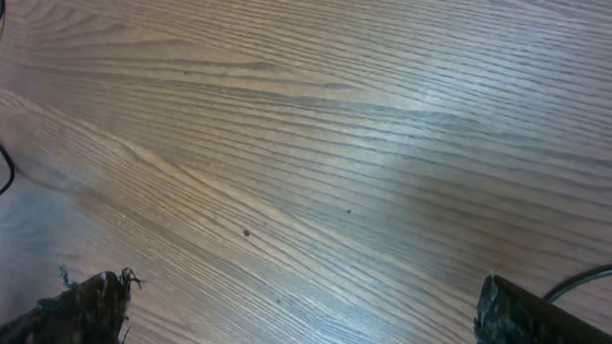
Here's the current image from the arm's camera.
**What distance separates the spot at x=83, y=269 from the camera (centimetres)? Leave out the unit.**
43.8

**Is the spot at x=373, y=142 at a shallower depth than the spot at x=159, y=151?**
yes

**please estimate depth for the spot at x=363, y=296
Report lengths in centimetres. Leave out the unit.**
29.7

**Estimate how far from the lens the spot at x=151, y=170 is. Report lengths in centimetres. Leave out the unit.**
37.7

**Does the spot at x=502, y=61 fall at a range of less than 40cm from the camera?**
yes

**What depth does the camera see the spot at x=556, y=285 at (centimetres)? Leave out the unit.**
24.1

